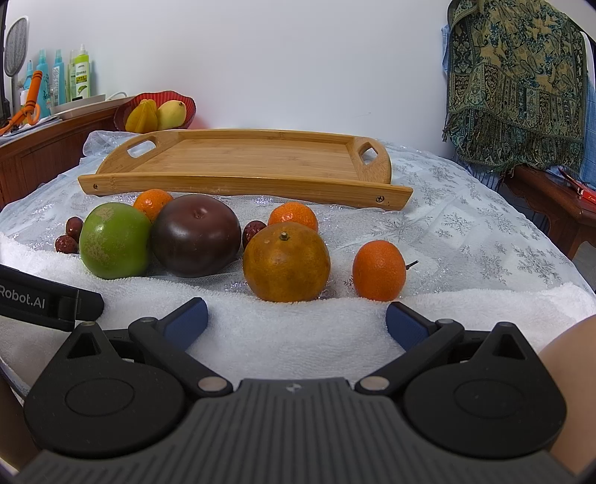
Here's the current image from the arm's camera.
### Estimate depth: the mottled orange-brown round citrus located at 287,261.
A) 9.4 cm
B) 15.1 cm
B

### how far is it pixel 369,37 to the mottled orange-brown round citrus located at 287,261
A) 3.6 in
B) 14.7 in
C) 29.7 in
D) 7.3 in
C

